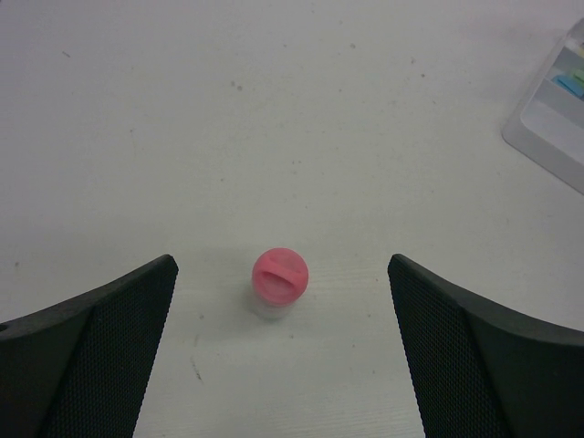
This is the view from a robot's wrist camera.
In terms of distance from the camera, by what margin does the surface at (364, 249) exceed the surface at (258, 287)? 15 centimeters.
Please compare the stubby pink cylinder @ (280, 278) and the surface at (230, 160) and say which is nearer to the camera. The stubby pink cylinder @ (280, 278).
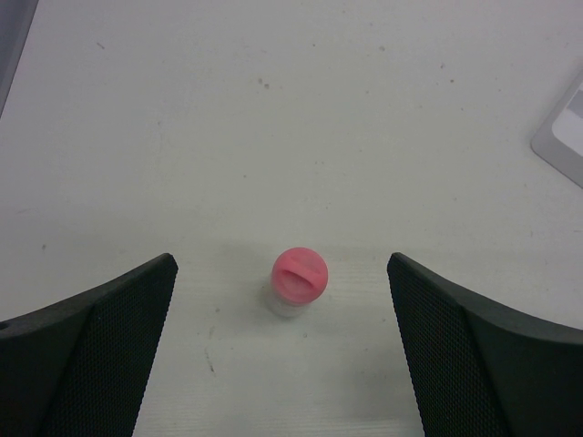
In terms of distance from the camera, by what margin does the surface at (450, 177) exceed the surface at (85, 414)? 35 centimeters.
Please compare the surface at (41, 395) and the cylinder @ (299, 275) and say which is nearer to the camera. The surface at (41, 395).
